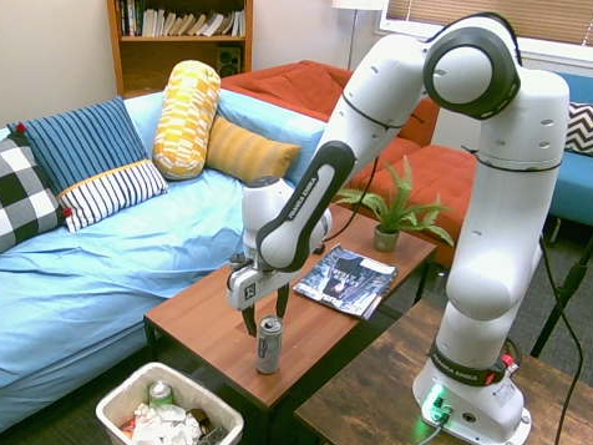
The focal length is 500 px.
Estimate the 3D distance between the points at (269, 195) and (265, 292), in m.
0.225
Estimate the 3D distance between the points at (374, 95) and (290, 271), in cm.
31.8
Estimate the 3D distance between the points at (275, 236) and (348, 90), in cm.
25.7
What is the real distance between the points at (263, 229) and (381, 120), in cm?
26.3
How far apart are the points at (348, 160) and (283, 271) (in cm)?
22.6
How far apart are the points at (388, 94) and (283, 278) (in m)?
0.472
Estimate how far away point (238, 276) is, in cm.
98.8
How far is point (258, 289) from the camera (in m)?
1.026
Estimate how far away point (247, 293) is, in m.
1.004
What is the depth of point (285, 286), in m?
1.101
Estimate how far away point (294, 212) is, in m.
0.816
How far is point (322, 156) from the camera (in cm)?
76.9
